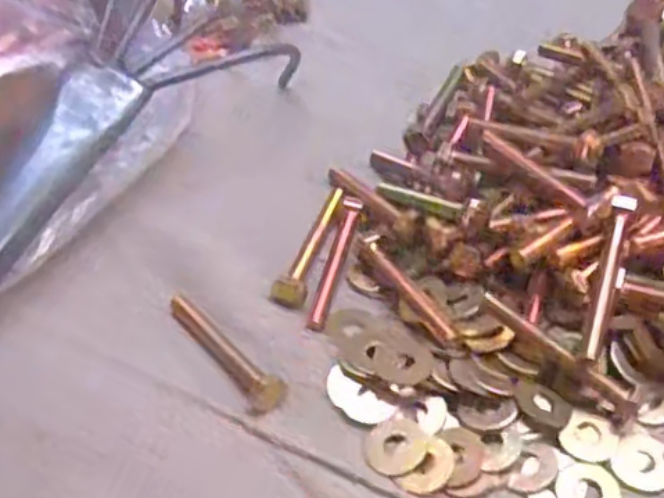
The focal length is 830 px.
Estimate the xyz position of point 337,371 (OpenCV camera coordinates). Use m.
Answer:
(0.002, 0.045, 0.305)

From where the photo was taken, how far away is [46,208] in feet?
1.104

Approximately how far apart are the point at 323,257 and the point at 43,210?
0.371 ft

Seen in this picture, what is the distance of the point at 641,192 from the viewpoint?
1.059 feet

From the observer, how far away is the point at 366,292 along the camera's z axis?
0.340 meters

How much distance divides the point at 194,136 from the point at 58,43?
0.253ft

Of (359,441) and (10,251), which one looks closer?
(359,441)

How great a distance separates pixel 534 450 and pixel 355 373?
6.8cm

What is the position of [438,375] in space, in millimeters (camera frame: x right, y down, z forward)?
(38, 45, 297)

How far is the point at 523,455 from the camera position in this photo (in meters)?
0.279

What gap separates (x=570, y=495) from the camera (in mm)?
270

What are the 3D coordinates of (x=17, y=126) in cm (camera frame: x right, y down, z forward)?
(-13.2, -5.1, 35.5)

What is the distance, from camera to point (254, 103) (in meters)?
0.430

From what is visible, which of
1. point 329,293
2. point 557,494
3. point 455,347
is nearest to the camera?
point 557,494

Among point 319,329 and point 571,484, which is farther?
point 319,329

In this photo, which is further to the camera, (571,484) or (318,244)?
(318,244)

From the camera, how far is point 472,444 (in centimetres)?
28.2

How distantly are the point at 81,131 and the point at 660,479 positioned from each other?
0.836ft

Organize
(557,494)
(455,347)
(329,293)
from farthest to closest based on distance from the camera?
(329,293) → (455,347) → (557,494)

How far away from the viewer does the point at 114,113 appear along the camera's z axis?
1.146 ft

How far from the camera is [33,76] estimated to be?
35.0 cm

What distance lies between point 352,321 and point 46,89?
0.523 feet
